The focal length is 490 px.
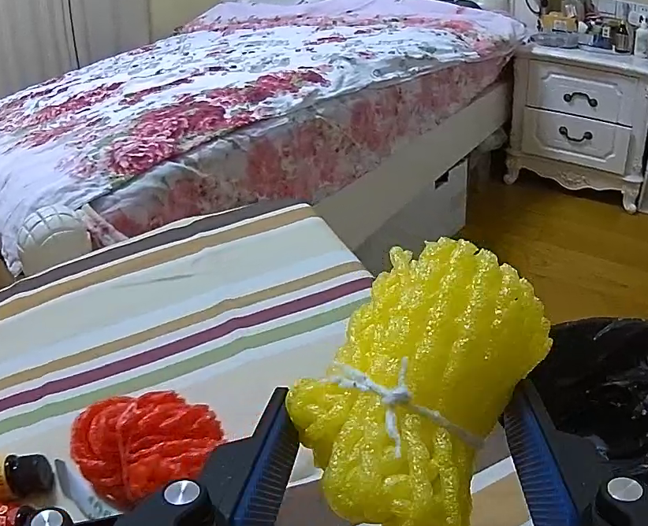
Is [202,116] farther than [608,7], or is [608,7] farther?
[608,7]

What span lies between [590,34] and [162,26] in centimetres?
267.7

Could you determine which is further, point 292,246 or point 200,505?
point 292,246

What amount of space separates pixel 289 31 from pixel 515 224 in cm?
107.5

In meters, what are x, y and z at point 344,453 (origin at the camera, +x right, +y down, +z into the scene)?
(0.003, 0.036, 0.088)

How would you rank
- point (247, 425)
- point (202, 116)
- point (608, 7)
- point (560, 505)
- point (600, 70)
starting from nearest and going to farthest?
point (560, 505)
point (247, 425)
point (202, 116)
point (600, 70)
point (608, 7)

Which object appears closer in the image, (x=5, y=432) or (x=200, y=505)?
(x=200, y=505)

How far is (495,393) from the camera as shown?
0.311 ft

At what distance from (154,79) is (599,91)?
1.405 m

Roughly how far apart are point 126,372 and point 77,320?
0.270 feet

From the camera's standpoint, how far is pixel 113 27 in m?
2.645

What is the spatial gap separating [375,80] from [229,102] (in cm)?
34.8

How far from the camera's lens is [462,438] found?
0.090m

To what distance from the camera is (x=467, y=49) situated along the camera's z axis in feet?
4.136

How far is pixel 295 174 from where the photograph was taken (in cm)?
84.2

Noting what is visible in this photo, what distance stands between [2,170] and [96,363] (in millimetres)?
552

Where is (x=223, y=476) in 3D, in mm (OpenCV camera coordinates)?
(-20, 39, 82)

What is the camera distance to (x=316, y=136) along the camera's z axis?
0.860 metres

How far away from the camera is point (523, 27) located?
1.439 metres

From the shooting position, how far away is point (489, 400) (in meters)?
0.094

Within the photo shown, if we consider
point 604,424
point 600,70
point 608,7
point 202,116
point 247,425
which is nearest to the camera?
point 247,425

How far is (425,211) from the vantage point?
4.376ft

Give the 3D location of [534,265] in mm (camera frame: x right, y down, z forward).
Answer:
(622, 6, 1344)
